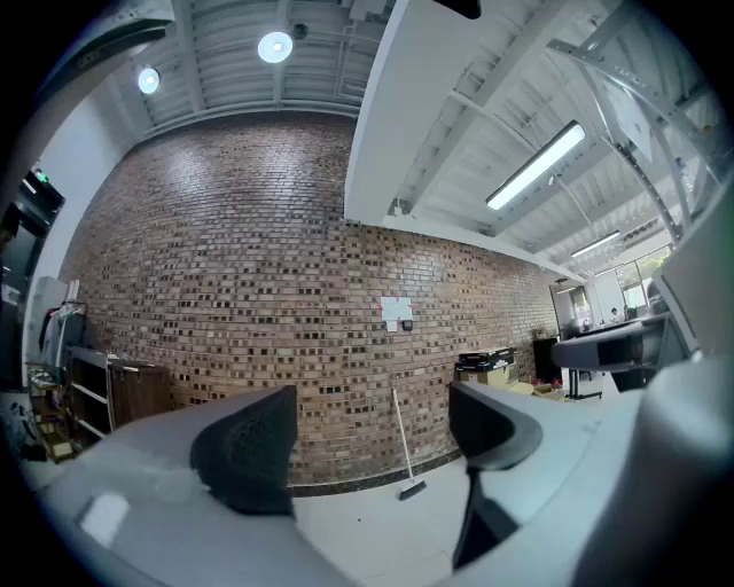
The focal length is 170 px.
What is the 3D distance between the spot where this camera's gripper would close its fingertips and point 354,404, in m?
1.357

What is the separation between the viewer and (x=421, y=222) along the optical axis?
193.1 cm

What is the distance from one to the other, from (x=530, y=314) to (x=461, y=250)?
5.168ft

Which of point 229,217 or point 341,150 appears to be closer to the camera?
point 229,217

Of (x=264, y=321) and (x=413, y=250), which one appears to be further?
(x=413, y=250)

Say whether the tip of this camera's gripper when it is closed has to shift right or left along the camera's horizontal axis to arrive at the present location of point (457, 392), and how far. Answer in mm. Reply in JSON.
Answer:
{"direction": "right", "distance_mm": 34}

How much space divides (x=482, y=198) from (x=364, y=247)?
66.35 inches

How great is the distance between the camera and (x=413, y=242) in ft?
5.935

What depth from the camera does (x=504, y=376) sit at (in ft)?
4.088

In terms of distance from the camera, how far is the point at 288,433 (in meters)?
0.066

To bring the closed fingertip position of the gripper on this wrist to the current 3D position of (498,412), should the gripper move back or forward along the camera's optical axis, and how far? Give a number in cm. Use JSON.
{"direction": "back", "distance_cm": 6.3}

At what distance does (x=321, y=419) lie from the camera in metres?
1.127

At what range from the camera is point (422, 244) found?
183.6 cm

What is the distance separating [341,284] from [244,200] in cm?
140.2

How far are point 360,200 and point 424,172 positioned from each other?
753mm

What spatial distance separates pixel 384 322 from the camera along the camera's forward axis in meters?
1.473

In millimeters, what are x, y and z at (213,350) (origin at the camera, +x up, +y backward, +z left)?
(-395, -1038, 1221)

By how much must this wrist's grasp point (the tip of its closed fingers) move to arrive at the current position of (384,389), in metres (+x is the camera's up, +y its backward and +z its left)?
(-0.680, -1.207, -0.094)

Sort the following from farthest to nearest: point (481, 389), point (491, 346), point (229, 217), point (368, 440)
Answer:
point (491, 346)
point (229, 217)
point (368, 440)
point (481, 389)

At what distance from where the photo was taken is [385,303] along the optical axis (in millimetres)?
1525

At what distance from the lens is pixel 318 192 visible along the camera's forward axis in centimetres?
167.6

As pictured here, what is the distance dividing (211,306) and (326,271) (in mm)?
1016

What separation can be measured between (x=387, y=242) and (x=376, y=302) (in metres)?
0.648

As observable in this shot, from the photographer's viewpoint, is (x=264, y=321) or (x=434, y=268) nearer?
(x=264, y=321)

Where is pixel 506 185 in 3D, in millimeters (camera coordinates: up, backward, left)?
(998, -1128, -1169)

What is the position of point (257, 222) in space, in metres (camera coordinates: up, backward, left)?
(0.728, -1.403, 1.093)

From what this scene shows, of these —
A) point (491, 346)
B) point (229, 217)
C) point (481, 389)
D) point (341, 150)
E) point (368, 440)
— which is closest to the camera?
point (481, 389)
